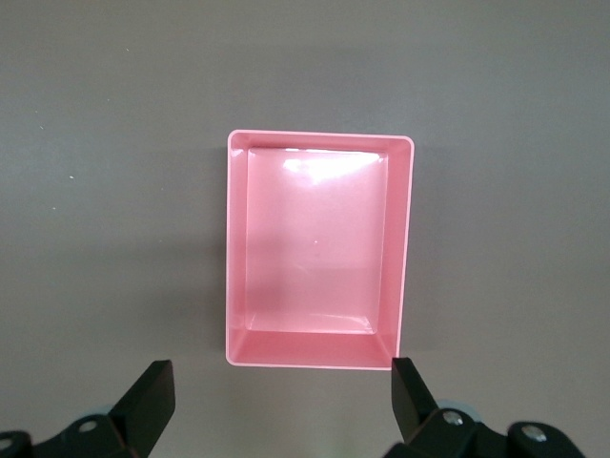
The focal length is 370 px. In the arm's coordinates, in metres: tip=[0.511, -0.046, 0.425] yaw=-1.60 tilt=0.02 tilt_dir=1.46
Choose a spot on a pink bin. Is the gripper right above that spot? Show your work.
Pink bin: pixel (318, 200)
Where the gripper would land: (303, 237)
Gap right in the image ≈ 0.025 m
Gap up in the image ≈ 0.058 m
Image right, in the arm's axes = (cos(yaw), sin(yaw)) = (cos(-1.60), sin(-1.60)) = (-0.029, -1.000)
Image up, in the arm's axes = (-sin(yaw), cos(yaw)) = (1.000, -0.029)
Move = gap right × image right + gap up × image up = 0.025 × (-0.029, -1.000) + 0.058 × (1.000, -0.029) = (0.057, -0.027) m
Goal = tip + move = (0.511, -0.046) + (0.057, -0.027) = (0.568, -0.073) m
Distance to move = √(0.057² + (-0.027)²) = 0.063 m
Lined up (within 0.02 m)? 0.063 ≥ 0.02, so no
